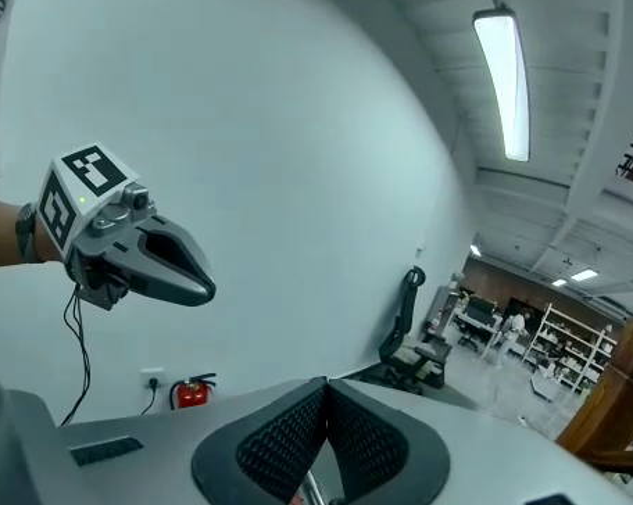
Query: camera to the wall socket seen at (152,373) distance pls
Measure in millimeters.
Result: 652 mm
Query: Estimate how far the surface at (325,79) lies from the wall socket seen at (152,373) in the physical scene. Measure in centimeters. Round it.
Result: 139 cm
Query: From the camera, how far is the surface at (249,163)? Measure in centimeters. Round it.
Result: 70 cm
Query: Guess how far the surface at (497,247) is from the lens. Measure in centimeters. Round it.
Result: 439 cm
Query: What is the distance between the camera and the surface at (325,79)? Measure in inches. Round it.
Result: 30 in
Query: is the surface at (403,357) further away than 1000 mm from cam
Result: Yes
